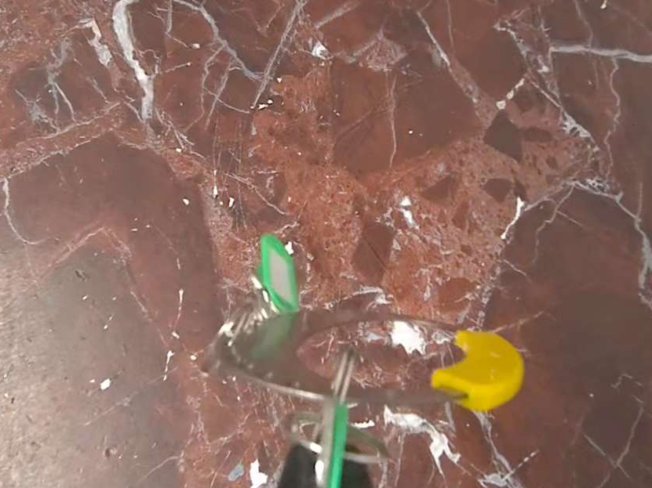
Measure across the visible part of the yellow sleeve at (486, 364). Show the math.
True size: about 4.0 cm
Edge pixels: (462, 406), (502, 337)
Size in the image = sqrt((502 - 462)^2 + (406 - 337)^2) = 80 px
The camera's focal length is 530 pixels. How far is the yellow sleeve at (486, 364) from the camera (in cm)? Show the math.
Distance from the camera = focal length * true size / size in the image = 530 * 4.0 / 80 = 26.5 cm
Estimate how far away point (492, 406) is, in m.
0.27
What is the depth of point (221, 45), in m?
0.34
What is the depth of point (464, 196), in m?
0.32
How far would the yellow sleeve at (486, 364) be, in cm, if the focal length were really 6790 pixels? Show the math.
Distance from the camera = focal length * true size / size in the image = 6790 * 4.0 / 80 = 339.5 cm
